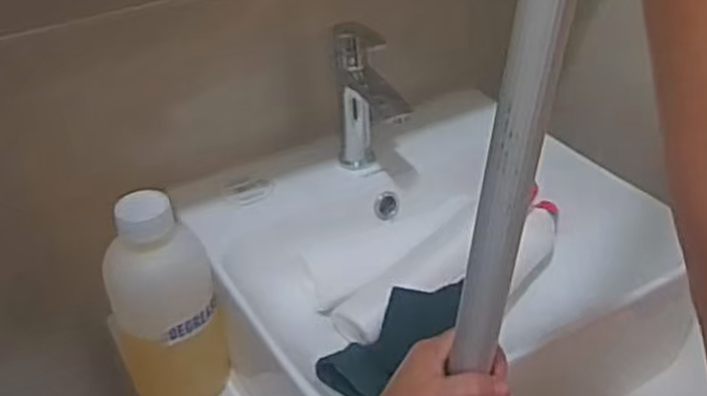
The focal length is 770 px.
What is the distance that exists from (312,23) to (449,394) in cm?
61.2

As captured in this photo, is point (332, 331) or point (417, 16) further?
point (417, 16)

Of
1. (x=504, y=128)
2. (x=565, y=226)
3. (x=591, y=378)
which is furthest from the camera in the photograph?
(x=565, y=226)

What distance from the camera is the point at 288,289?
77.0 centimetres

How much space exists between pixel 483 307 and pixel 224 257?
38.2cm

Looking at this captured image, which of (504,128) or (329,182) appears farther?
(329,182)

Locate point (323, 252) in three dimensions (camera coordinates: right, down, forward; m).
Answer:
(-0.031, 0.057, 0.800)

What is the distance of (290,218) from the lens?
2.683 ft

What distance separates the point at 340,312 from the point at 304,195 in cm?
14.7

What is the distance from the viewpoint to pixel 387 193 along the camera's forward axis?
2.794 ft

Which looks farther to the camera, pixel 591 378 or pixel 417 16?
pixel 417 16

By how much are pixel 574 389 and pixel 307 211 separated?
32.5 cm

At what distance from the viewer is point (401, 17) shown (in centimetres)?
94.2

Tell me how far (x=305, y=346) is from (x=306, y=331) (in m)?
0.02

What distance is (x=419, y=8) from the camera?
3.076 ft

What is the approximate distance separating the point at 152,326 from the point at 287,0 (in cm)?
43.3

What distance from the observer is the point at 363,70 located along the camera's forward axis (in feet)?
2.63

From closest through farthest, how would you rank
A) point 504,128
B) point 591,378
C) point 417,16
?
point 504,128 → point 591,378 → point 417,16

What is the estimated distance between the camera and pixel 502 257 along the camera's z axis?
0.40 meters

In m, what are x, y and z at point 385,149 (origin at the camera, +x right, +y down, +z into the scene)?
(0.036, -0.056, 0.886)

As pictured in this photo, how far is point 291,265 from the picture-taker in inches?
30.82

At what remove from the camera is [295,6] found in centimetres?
92.5

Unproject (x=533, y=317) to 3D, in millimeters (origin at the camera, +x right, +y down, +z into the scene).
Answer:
(202, 134, 863)
